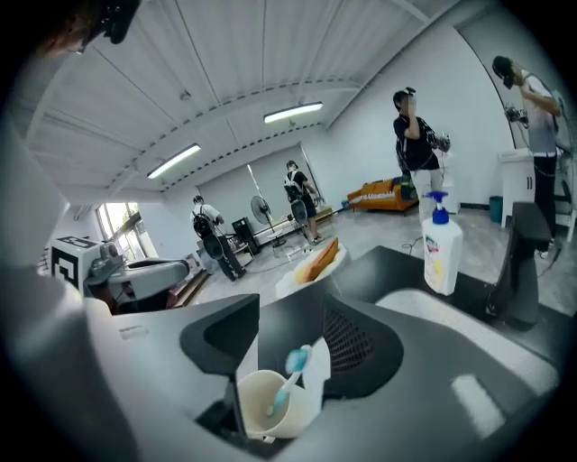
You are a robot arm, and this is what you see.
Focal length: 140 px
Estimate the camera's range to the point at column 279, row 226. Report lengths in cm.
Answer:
Somewhere near 397.3 cm.
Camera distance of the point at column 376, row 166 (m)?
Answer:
About 2.724 m.
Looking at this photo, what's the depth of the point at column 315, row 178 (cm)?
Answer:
About 385.4 cm.
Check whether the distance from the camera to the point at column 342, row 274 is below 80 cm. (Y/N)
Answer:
Y.
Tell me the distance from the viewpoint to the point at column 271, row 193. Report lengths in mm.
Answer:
That's 3877 mm.
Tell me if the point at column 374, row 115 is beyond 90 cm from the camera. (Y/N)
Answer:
Y.
